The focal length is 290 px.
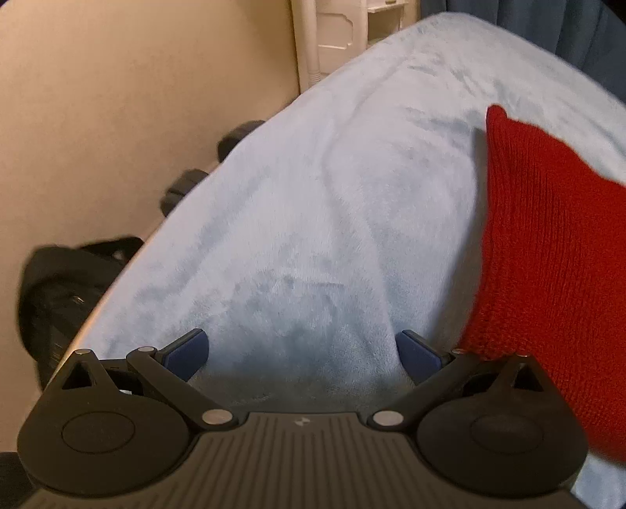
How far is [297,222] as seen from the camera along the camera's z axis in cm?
19.2

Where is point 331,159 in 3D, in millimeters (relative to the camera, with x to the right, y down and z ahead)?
(20, -85, 227)

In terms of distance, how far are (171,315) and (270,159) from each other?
5.81 inches

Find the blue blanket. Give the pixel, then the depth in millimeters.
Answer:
[313, 219], 192 millimeters

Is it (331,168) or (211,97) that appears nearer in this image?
(331,168)

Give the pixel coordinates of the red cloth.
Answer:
(548, 243)

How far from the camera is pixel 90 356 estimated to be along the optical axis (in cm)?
7.6

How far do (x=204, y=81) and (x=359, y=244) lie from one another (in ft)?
2.301

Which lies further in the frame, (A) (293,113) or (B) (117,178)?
(B) (117,178)

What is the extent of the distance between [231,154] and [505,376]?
9.98 inches

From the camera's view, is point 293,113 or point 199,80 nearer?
point 293,113

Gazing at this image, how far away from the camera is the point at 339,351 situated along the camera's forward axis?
143 millimetres

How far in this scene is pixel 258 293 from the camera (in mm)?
164

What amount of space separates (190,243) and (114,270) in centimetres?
22.9

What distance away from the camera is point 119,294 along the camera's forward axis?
6.83 inches

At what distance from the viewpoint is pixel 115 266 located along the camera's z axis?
1.100 feet

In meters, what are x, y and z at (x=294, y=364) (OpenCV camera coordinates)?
(-0.006, 0.051, 0.140)

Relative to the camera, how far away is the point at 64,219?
0.454m

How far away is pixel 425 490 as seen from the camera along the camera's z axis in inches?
1.46
